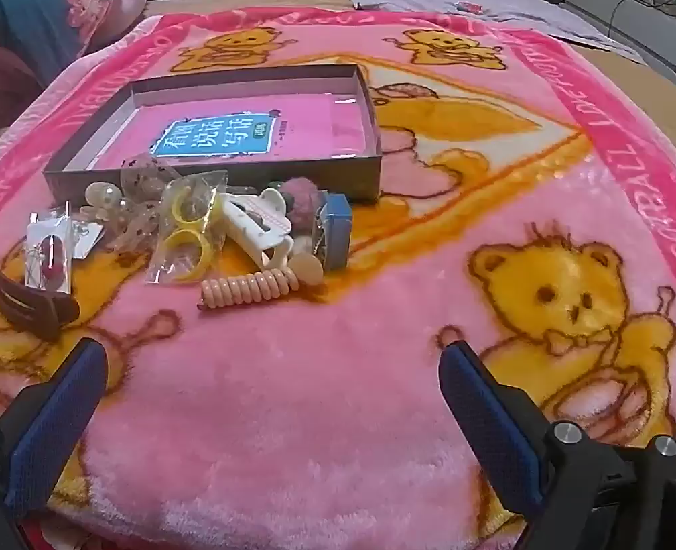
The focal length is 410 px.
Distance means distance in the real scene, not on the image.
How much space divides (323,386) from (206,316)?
0.083 m

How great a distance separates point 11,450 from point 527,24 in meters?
1.071

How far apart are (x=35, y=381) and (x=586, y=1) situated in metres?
2.569

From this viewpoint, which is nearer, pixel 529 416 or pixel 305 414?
pixel 529 416

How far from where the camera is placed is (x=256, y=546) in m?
0.186

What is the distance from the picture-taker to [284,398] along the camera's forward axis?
0.214 m

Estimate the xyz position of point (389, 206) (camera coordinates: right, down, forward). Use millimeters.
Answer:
(42, -54, 325)

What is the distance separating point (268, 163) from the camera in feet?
0.970

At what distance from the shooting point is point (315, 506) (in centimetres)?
18.9

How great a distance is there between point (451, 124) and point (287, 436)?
14.37 inches

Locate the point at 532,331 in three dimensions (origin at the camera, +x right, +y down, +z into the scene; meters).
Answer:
(0.125, 0.038, 0.241)

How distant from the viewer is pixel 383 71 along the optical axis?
0.530 meters

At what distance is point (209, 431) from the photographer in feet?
0.659

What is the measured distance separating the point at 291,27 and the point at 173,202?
591mm

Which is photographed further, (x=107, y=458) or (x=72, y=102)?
(x=72, y=102)

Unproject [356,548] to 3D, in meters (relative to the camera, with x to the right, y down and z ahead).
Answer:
(0.015, 0.144, 0.182)

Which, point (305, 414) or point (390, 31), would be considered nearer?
point (305, 414)

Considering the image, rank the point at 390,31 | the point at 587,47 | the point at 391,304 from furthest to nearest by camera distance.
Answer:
the point at 587,47, the point at 390,31, the point at 391,304

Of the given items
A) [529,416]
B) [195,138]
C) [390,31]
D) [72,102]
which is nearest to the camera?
[529,416]

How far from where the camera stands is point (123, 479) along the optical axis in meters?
0.188

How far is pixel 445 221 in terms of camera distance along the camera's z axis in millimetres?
313

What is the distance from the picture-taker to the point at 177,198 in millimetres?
274
